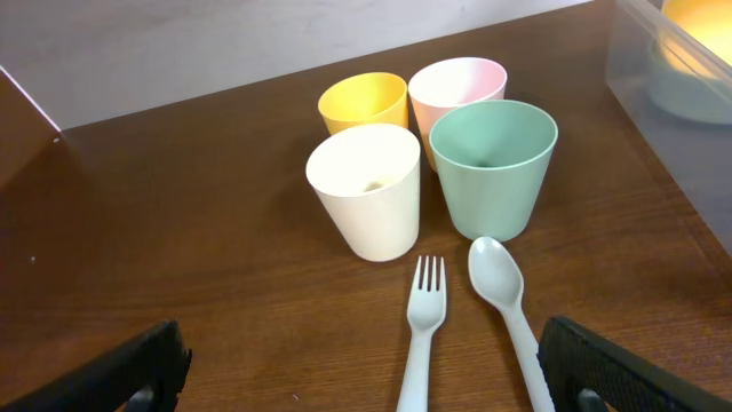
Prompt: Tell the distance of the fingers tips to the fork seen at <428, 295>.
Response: 0.167 meters.

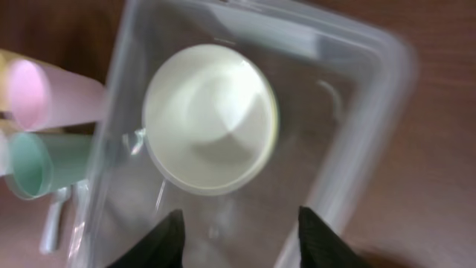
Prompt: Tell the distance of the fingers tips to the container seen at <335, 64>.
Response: 0.177 meters.

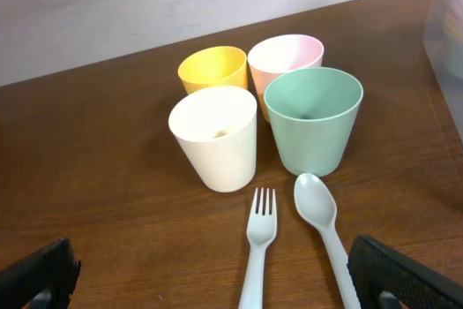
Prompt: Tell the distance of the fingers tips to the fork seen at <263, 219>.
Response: 0.166 meters.

